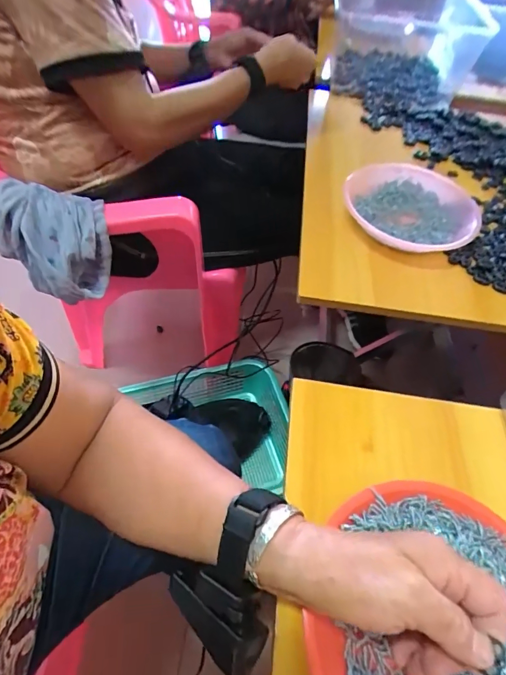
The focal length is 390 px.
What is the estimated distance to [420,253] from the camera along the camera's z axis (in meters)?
0.538

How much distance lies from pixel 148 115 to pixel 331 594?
0.582 m

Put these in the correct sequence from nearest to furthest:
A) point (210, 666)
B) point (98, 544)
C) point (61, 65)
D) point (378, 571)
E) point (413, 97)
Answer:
point (378, 571)
point (98, 544)
point (61, 65)
point (210, 666)
point (413, 97)

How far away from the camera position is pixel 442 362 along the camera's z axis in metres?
0.965

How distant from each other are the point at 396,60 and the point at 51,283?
880 millimetres

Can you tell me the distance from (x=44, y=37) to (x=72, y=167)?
16.0cm

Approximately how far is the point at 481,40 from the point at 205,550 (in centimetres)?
91.8

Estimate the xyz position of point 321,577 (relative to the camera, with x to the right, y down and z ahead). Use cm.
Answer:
(3.9, 13.8, 22.7)

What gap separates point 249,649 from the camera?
0.237 metres

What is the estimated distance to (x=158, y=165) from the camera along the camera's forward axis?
2.320ft

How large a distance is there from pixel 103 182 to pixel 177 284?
21.4 cm

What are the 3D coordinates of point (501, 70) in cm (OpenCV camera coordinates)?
(55.8, -60.2, 88.6)

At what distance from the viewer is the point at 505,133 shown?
0.740 metres

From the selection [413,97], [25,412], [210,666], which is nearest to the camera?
[25,412]

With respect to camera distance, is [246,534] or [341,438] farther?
[341,438]

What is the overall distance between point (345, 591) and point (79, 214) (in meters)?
0.538

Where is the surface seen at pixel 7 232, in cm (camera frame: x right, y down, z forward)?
(-33.9, -14.5, 53.3)

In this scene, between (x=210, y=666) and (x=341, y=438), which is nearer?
(x=341, y=438)

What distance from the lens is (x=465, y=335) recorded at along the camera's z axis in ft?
3.470

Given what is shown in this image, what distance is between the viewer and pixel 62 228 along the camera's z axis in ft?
1.754

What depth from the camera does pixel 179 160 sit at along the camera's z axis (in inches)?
26.64

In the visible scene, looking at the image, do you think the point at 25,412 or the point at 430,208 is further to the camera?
the point at 430,208

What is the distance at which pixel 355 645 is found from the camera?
0.940ft
